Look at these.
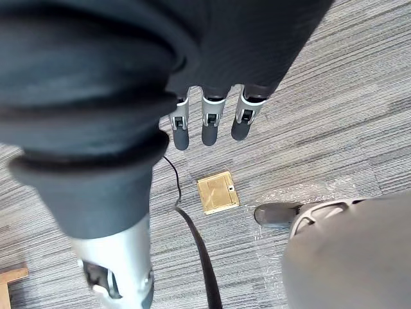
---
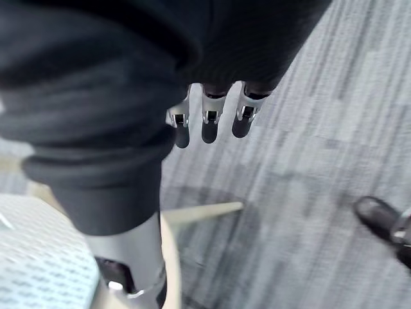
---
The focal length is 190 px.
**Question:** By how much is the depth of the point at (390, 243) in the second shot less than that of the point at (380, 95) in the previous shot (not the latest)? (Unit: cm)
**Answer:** 9.8 cm.

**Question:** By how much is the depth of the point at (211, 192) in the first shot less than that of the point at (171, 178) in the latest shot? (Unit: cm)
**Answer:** 10.3 cm.

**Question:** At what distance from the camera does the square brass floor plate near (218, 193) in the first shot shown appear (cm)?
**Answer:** About 57.8 cm.

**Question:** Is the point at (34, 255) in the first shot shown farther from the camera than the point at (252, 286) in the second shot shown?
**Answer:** Yes.

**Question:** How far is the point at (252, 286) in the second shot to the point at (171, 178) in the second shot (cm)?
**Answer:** About 40.7 cm.

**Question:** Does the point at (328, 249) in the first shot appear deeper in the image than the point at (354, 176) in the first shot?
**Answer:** No.

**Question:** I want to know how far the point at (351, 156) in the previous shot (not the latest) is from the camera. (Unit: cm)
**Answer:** About 52.9 cm.

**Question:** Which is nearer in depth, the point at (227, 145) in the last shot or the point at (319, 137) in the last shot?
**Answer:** The point at (319, 137) in the last shot.

